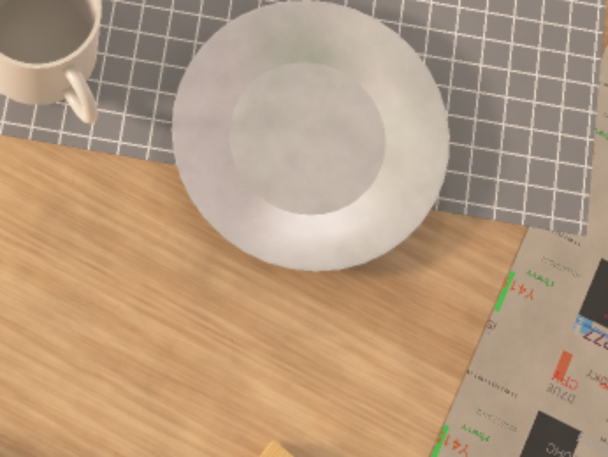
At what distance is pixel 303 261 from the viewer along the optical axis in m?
1.006

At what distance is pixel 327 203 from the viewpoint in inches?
40.63

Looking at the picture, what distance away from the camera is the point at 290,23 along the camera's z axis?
1.044m

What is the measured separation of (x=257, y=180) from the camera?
1.026m

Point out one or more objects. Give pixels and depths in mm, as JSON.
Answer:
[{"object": "plate", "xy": [310, 136], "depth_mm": 1040}]

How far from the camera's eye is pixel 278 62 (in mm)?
1046
